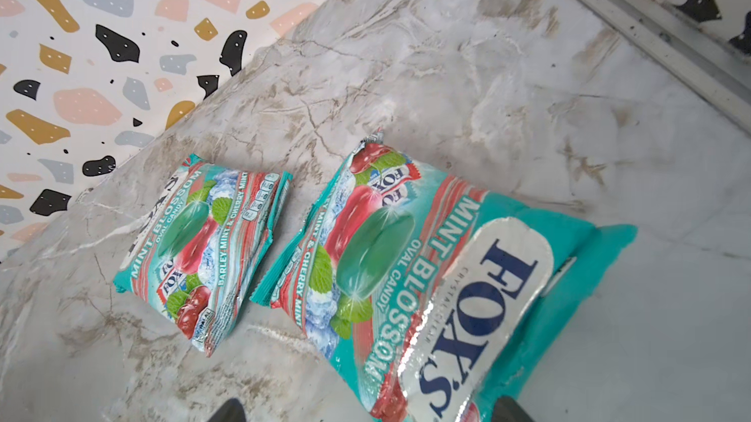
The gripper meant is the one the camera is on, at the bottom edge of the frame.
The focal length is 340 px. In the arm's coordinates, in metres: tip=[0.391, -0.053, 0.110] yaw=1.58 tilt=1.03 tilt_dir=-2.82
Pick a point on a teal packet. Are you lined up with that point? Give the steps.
Teal packet: at (202, 243)
Spot straight below the gripper: (431, 414)
Error right in the image: about -0.163 m
Error up in the image: about 0.106 m
Image right, in the arm's axes = (cos(yaw), sin(yaw)) = (cos(1.58), sin(1.58)) = (-0.009, 1.000)
Image up, in the arm's axes = (-sin(yaw), cos(yaw)) = (-1.000, -0.009)
Move = error right * image right + error up * image up = -0.163 * (-0.009, 1.000) + 0.106 * (-1.000, -0.009) = (-0.105, -0.164) m
Goal = tip + move = (0.391, -0.053) + (-0.105, -0.164) = (0.286, -0.217) m
Length of the move = sqrt((-0.105)^2 + (-0.164)^2) = 0.195 m
Lined up (within 0.02 m)? 0.195 >= 0.02, so no
